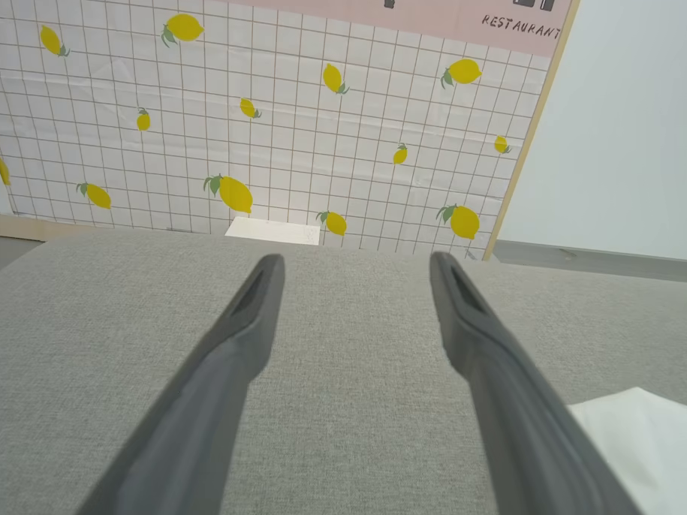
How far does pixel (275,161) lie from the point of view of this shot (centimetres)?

Roughly 87.3 cm.

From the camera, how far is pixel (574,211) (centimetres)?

Close to 115.7 cm.

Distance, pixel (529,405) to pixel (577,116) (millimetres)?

Looks like 1199 mm.

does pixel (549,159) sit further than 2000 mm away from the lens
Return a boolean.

false

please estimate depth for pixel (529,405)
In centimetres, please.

Pixel (529,405) sits about 6.8 cm away.

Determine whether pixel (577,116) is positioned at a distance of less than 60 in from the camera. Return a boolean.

true

